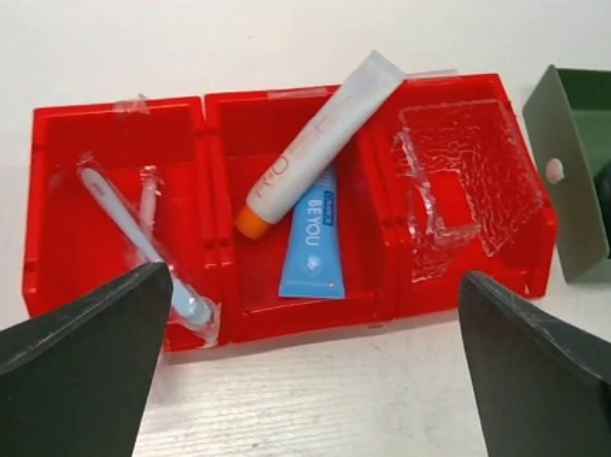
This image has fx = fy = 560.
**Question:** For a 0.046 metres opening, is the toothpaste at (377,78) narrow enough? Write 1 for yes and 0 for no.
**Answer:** 1

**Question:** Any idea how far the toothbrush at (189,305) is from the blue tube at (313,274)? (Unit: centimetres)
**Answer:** around 9.1 centimetres

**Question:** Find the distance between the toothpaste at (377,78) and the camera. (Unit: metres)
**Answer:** around 0.407 metres

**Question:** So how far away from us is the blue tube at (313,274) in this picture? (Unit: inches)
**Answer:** around 15.7 inches

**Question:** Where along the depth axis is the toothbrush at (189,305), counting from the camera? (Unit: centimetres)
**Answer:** around 35.1 centimetres

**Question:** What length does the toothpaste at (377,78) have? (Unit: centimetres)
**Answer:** around 16.8 centimetres

